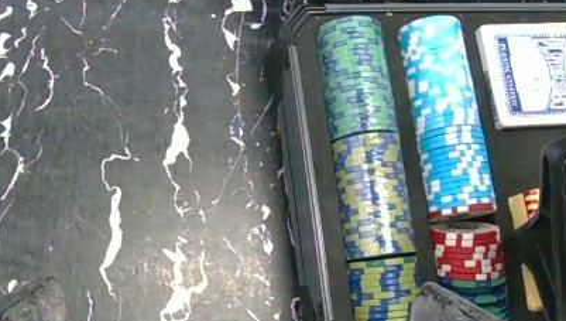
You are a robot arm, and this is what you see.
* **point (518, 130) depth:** 14.8 inches
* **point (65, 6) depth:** 15.1 inches
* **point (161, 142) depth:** 14.7 inches
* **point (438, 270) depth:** 13.3 inches
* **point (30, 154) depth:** 13.9 inches
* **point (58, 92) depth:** 14.5 inches
